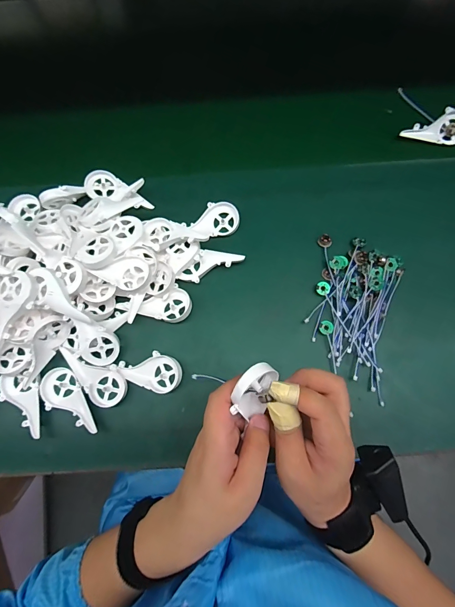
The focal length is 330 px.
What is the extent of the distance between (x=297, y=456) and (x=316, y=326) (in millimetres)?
184

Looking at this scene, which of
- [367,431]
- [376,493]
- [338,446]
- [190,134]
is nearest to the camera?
[338,446]

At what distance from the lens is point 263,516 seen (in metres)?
0.345

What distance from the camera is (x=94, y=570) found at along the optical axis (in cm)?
30.5

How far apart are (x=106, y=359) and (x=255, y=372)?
0.219 m

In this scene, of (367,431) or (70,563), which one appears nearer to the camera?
(70,563)

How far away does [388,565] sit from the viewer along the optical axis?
33.6 cm

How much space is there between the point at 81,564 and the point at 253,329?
0.964ft

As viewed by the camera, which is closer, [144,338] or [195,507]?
[195,507]

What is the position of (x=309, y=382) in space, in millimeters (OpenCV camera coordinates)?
(69, 67, 277)

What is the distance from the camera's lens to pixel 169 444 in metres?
0.383

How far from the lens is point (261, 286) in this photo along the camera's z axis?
0.427 m

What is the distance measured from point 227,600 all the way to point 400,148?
568 millimetres

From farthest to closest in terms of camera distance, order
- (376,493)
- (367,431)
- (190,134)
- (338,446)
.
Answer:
(190,134)
(367,431)
(376,493)
(338,446)

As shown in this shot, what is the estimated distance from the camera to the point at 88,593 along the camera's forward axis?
0.295 meters

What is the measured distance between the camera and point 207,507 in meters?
0.257

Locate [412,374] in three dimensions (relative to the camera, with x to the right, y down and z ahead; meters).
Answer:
(0.225, 0.087, 0.399)

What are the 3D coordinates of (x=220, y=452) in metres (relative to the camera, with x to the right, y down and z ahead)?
(-0.005, 0.117, 0.258)

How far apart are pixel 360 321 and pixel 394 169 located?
0.226 metres

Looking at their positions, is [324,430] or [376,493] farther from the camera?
[376,493]

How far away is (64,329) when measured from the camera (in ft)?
1.349

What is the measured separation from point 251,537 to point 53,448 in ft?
0.849

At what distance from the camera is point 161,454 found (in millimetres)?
380
